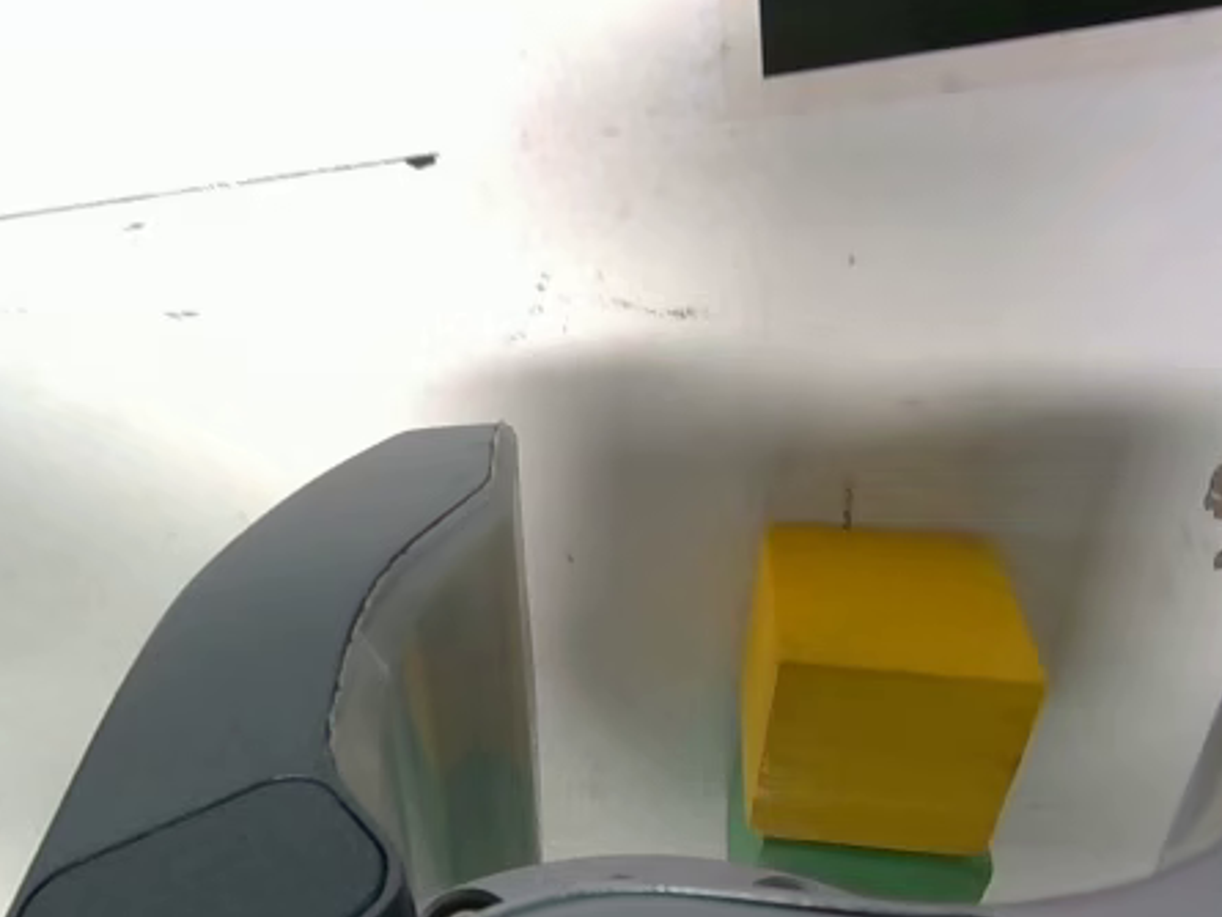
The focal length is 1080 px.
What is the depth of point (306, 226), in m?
0.177
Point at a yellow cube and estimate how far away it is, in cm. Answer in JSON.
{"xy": [891, 671], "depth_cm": 16.3}
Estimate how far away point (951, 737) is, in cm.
16.7
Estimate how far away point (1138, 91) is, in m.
0.149
